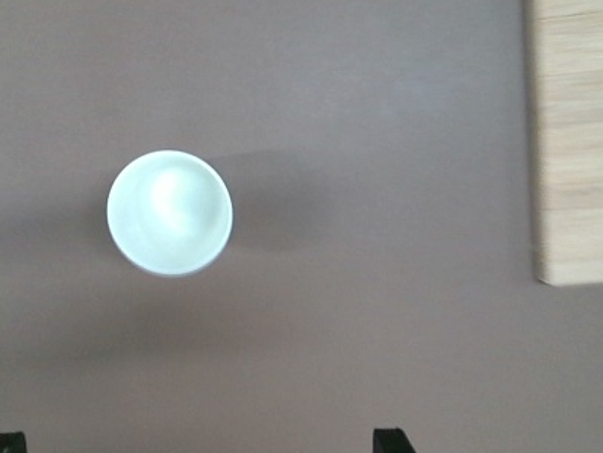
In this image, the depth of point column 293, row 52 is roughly 41.7 centimeters.
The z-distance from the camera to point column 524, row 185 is 43.9 centimeters.
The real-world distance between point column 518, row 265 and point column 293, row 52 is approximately 22.6 centimeters.
